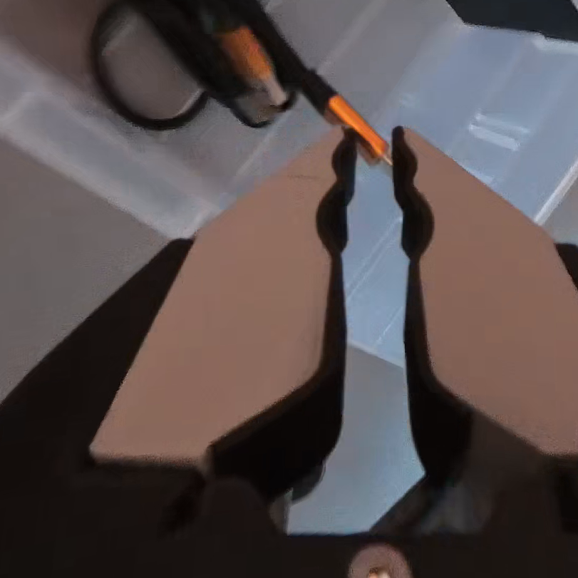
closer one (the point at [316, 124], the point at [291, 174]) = the point at [291, 174]
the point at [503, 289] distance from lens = 83 millimeters
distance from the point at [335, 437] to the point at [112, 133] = 140 millimeters
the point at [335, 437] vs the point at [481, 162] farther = the point at [481, 162]
